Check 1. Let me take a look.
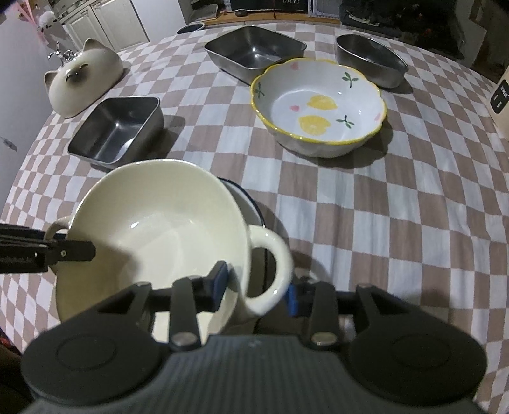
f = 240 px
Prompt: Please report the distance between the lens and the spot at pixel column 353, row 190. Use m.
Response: 0.221 metres.

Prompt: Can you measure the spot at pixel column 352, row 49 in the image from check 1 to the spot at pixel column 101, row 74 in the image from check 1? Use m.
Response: 0.454 metres.

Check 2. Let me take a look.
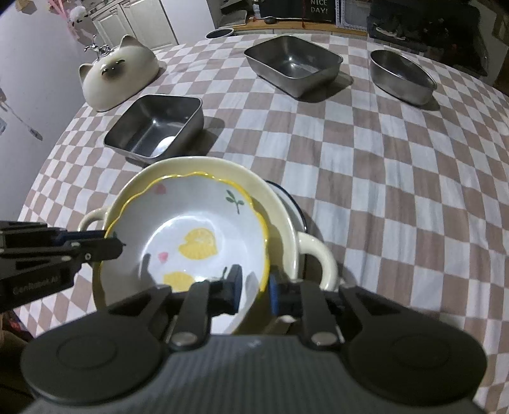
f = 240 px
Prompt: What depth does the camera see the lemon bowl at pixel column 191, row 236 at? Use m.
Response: 0.193 metres.

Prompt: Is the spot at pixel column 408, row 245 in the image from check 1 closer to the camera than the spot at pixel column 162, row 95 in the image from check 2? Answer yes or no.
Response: Yes.

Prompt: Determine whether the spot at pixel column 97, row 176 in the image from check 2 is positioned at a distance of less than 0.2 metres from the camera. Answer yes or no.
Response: No.

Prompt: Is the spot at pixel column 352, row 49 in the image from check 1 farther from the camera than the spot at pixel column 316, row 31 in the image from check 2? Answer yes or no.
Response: No.

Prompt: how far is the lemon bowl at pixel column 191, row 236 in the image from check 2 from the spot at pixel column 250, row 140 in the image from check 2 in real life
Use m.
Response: 0.152 metres.

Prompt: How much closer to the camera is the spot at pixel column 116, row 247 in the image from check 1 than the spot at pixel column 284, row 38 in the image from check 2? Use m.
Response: 0.130 metres.

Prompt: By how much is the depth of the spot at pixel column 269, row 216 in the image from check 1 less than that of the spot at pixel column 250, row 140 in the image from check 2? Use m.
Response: 0.064 metres.

